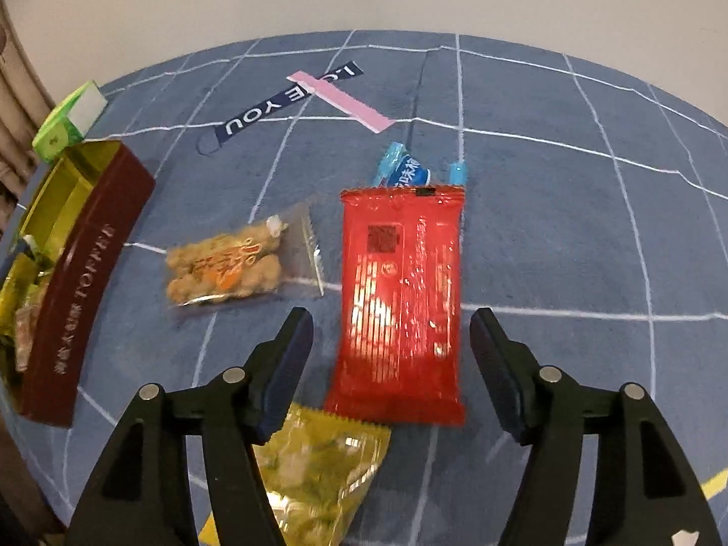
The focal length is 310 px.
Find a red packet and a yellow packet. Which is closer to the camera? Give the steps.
Red packet: pixel (396, 371), depth ≈ 12.0 cm
Yellow packet: pixel (317, 467), depth ≈ 9.5 cm
Comparison: 9.5 < 12.0
Closer: yellow packet
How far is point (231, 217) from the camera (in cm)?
17.8
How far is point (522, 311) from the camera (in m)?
0.141
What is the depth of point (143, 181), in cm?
18.7
